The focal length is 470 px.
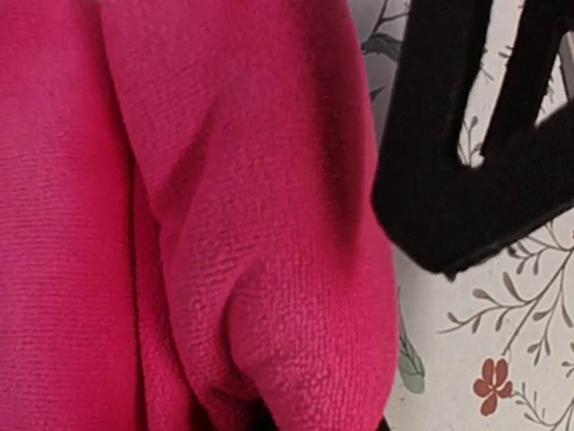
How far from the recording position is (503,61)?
185 mm

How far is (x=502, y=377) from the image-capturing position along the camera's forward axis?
142 millimetres

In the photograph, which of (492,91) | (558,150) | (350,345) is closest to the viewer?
(558,150)

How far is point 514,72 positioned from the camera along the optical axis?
0.108m

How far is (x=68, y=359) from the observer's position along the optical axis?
0.304ft

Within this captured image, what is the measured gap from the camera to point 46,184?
9.8 cm

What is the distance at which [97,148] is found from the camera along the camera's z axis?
0.105 m

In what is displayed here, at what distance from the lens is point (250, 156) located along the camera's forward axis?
3.23 inches

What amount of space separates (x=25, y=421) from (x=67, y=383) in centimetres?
1.4

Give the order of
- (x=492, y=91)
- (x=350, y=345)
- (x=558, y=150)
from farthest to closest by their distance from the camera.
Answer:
(x=492, y=91), (x=350, y=345), (x=558, y=150)

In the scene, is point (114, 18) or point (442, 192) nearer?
point (442, 192)

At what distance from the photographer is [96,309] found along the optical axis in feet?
0.320

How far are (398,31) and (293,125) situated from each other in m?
0.106

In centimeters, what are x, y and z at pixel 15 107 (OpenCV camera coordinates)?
(-6.5, -2.4, 9.8)

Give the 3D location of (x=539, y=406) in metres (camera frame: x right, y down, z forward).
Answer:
(0.089, 0.071, 0.145)

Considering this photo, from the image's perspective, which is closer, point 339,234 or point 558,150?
point 558,150

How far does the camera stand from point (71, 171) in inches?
3.98

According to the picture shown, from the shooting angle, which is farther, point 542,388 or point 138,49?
point 542,388

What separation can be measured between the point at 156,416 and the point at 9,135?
0.234 feet

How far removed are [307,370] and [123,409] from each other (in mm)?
49

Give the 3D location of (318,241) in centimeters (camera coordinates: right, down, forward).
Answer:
(0.5, 0.4, 7.9)

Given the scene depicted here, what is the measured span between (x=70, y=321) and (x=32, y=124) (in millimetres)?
46
